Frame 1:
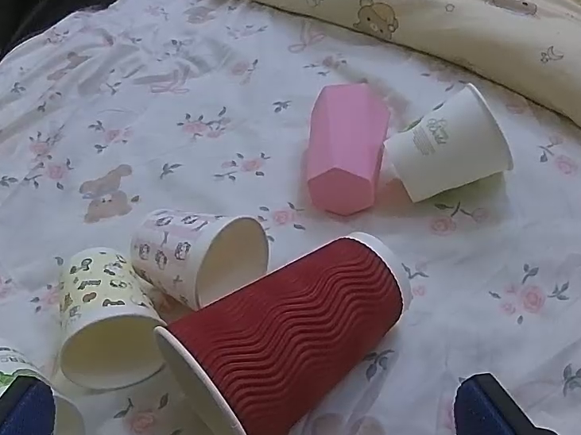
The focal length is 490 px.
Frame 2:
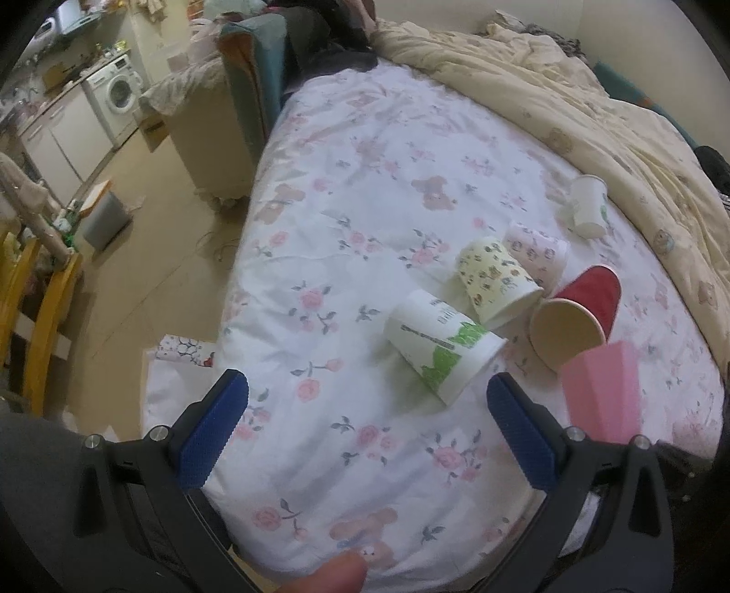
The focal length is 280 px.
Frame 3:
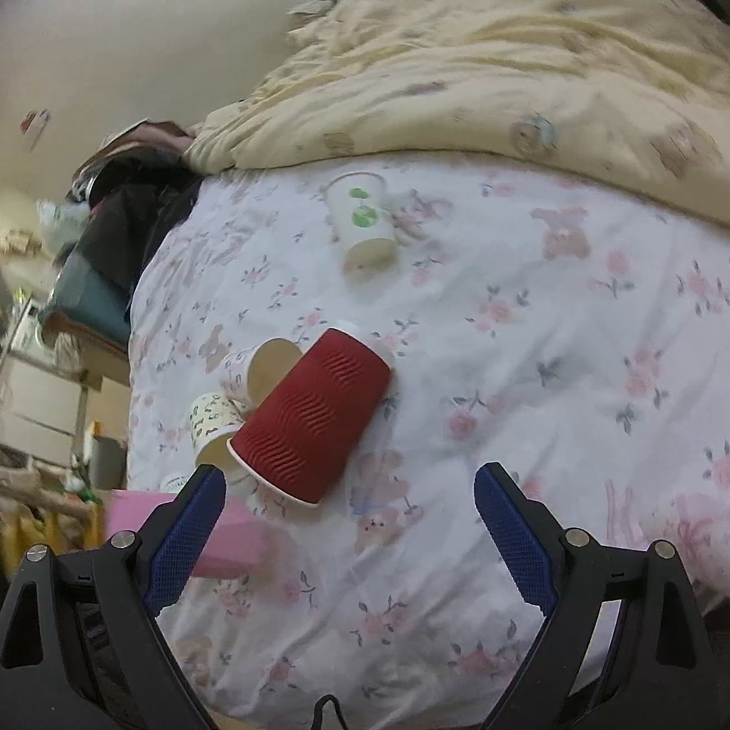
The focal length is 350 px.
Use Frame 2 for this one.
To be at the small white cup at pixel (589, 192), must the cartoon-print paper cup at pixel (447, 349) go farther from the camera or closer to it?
Farther
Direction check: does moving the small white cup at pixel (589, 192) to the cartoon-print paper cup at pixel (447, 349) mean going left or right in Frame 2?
Left
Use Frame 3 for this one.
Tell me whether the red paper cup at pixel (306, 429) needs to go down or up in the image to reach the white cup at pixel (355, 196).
Up
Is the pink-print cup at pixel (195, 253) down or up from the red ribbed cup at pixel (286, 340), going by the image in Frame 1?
Up
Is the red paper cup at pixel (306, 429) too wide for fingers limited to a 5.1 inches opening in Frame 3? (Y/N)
N
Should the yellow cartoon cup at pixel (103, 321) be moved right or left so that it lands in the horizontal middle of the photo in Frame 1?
Right
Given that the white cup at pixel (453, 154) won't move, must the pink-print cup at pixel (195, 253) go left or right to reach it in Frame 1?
Right
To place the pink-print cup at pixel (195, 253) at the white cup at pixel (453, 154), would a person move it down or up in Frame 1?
Up
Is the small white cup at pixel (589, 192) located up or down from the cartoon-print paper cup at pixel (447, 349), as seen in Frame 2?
Up
